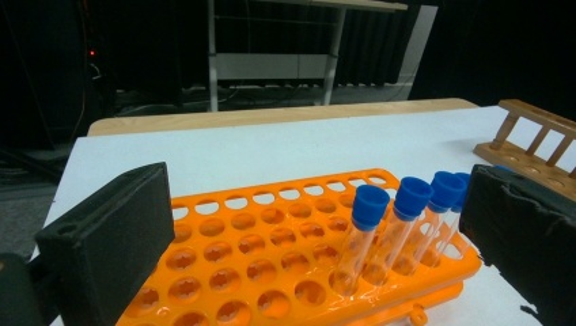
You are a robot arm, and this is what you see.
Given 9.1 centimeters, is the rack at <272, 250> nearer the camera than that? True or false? false
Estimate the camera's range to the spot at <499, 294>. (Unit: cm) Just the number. 24.2
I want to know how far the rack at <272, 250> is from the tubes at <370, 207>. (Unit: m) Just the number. 0.085
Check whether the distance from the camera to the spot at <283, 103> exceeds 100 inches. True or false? false
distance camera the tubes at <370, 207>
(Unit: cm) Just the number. 13.7
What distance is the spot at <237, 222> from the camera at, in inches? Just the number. 8.6
